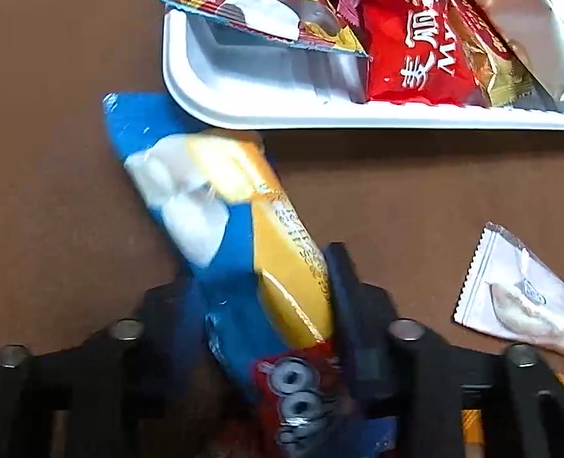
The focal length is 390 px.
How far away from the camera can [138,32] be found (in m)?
0.199

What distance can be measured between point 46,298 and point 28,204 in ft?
0.155

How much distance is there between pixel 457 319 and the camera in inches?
7.42

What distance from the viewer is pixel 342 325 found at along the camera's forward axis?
94 mm

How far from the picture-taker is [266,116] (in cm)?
14.7

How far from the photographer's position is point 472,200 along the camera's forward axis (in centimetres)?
21.3

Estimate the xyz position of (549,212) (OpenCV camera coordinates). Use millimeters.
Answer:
(181, -3, 223)

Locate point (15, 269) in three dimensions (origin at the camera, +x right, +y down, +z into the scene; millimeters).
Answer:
(-123, 25, 155)

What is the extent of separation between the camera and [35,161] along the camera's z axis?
0.169m

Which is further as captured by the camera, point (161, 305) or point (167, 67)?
point (167, 67)

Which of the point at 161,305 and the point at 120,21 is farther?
the point at 120,21

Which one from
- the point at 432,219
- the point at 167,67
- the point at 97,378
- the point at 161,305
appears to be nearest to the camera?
the point at 97,378

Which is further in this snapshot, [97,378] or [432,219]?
[432,219]

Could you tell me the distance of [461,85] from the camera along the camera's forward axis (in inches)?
7.58

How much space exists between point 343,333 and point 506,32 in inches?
9.44

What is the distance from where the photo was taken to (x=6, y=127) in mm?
169

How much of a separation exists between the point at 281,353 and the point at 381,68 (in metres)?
0.148

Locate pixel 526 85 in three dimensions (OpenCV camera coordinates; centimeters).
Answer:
(18.0, -9.4, 23.2)

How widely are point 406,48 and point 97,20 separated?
0.184 meters

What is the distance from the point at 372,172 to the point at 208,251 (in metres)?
0.111

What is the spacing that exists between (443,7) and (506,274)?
15.4cm

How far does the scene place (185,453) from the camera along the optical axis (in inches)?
5.76

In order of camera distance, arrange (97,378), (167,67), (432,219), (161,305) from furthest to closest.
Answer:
(432,219) → (167,67) → (161,305) → (97,378)
